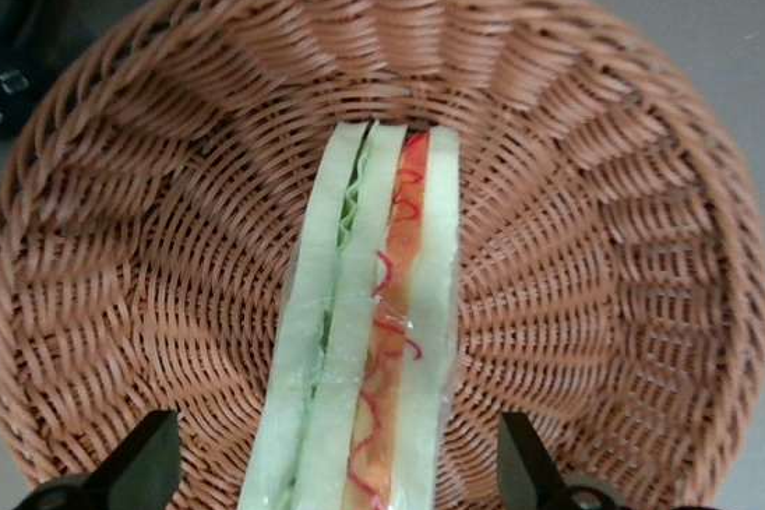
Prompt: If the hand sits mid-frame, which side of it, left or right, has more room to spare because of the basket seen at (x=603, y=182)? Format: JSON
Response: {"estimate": "left"}

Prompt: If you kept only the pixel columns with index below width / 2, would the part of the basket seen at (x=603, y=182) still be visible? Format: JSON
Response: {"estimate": "no"}

